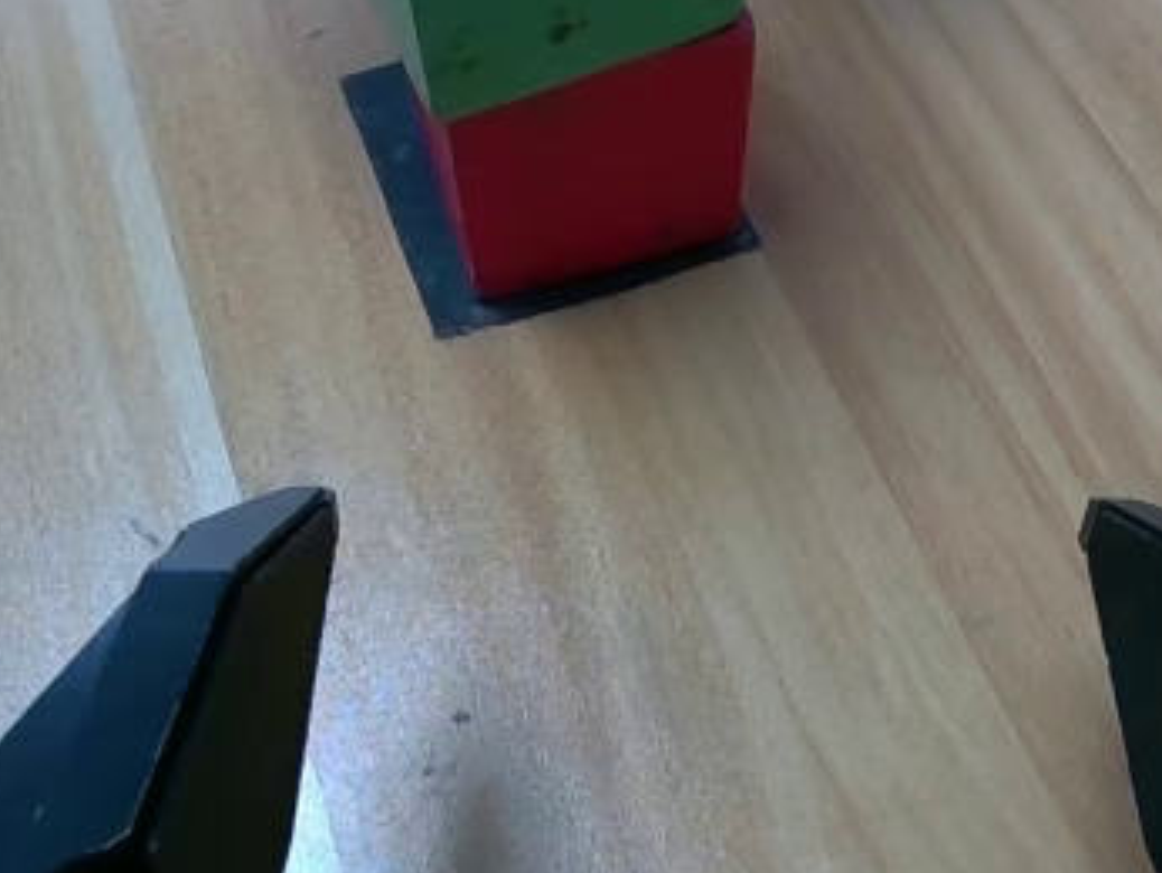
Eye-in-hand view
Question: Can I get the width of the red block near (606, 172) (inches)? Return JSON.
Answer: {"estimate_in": 1.6}

